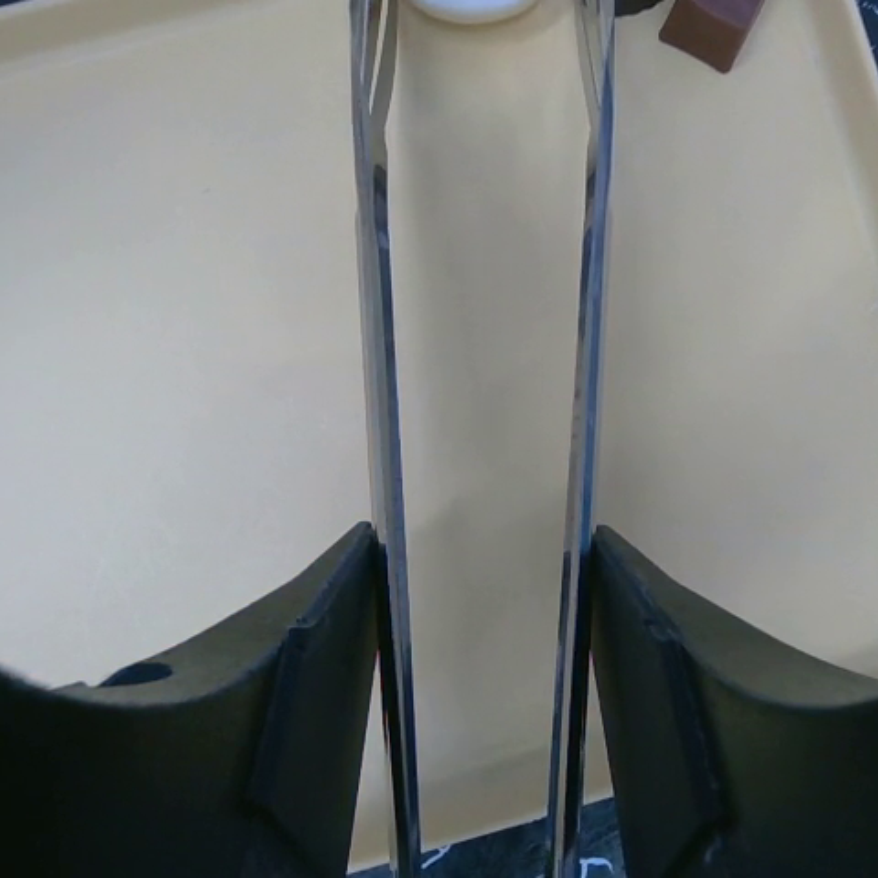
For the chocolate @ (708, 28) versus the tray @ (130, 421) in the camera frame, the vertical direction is up.
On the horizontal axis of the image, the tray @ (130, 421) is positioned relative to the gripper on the left.
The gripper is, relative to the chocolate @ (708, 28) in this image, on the left.
